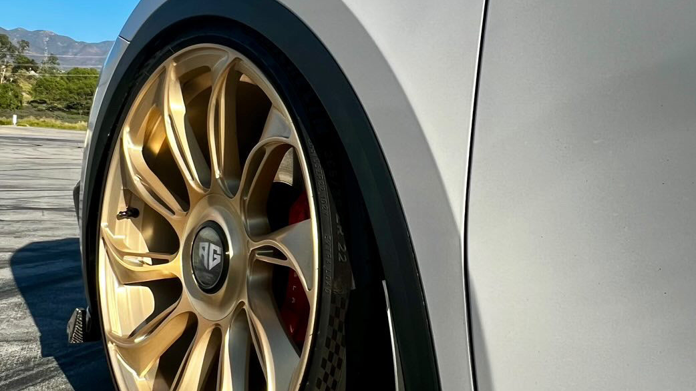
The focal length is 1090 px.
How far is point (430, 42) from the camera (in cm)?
120.8
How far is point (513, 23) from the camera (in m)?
1.14
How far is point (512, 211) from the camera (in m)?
1.12
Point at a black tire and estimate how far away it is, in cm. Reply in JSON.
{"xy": [327, 348], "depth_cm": 132.9}
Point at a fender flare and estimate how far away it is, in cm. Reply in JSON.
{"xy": [365, 173], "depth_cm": 127.7}
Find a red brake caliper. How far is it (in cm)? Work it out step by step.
Position in the image: (294, 285)
Opposite edges: (295, 343), (302, 192)
Size in pixels = √((302 − 295)² + (343 − 192)²) = 151 px
Physical size ≈ 21.5 cm
Distance from the camera = focal length × physical size / size in pixels = 1090 × 21.5 / 151 = 155.2 cm
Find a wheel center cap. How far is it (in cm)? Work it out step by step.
Position in the image: (210, 256)
Opposite edges: (210, 220), (210, 292)
Size in pixels = 292 − 220 = 72 px
Physical size ≈ 10.2 cm
Distance from the camera = focal length × physical size / size in pixels = 1090 × 10.2 / 72 = 154.4 cm
